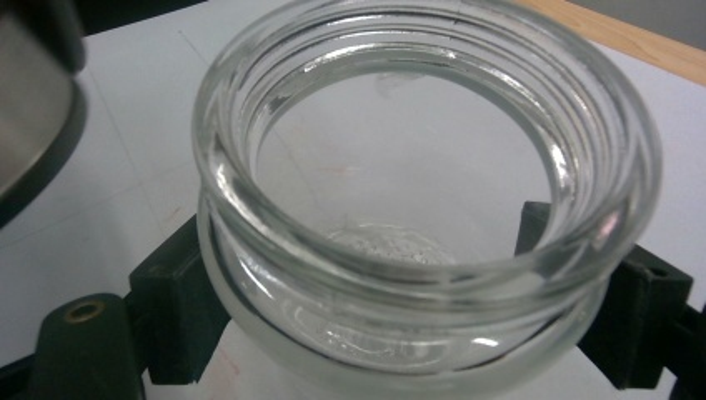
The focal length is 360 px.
Question: How far would I have to move to get from the surface at (x=115, y=119) to the jar at pixel (x=425, y=200) in a straight line? A rough figure will do.
Answer: 0.25 m

Question: Tell me the distance between the camera and the surface at (x=79, y=359). A rough figure will do.
Answer: 0.05 m

Question: between the jar at pixel (x=425, y=200) and the surface at (x=402, y=120) which is further from camera
Answer: The surface at (x=402, y=120)

Question: For the surface at (x=102, y=74) and the surface at (x=430, y=119), which is farther from the camera?
Answer: The surface at (x=102, y=74)

Question: State how much farther from the camera the surface at (x=135, y=87) is than the surface at (x=398, y=147). A rough figure will do.
Answer: 0.05 m

Question: From the viewpoint of this shot, is the surface at (x=115, y=119) under 0.2 m away?
Answer: No

